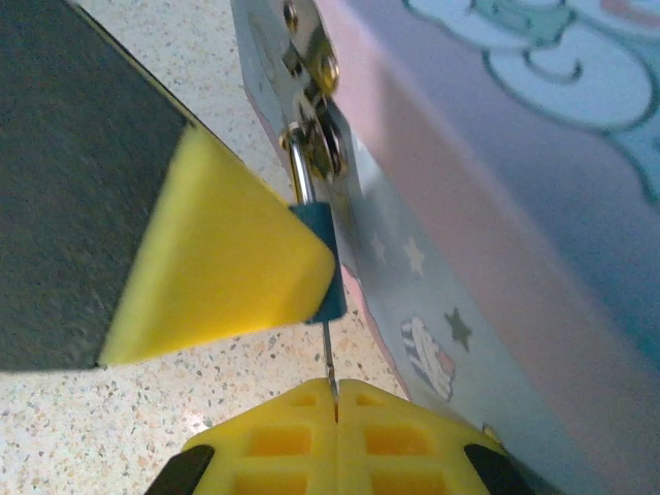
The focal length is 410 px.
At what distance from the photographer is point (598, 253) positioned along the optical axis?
3.5 centimetres

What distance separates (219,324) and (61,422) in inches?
6.98

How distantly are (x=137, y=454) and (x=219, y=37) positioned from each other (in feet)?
0.770

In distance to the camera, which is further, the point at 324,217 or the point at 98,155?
the point at 324,217

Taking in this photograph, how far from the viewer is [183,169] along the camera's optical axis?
50mm

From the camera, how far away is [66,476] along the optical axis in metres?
0.174

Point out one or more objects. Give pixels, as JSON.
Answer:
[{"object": "key", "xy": [328, 356]}]

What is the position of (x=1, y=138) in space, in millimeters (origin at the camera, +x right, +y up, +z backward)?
(-36, 12, -44)

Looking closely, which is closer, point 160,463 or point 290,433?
point 290,433

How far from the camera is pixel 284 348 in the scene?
165 millimetres

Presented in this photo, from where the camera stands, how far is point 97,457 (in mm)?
173

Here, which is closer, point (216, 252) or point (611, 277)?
point (611, 277)

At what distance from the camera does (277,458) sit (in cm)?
6.1

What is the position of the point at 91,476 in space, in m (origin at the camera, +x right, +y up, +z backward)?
(-0.103, -0.096, -0.170)

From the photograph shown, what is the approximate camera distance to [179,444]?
0.163 meters

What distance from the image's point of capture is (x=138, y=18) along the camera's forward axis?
11.35 inches

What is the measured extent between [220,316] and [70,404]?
17.5 centimetres
